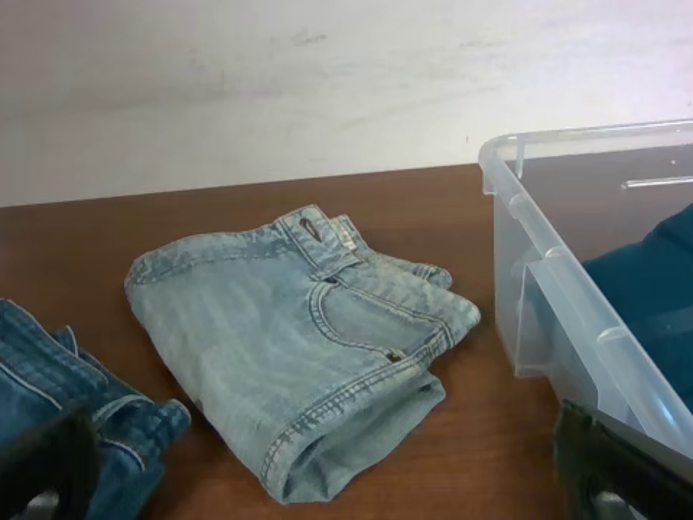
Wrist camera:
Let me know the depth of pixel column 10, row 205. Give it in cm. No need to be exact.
64
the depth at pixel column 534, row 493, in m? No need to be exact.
0.25
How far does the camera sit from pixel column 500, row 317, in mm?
350
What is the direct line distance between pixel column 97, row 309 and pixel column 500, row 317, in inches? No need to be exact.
14
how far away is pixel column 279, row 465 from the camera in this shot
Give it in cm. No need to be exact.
23
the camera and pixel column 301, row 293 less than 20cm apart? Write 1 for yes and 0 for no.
0
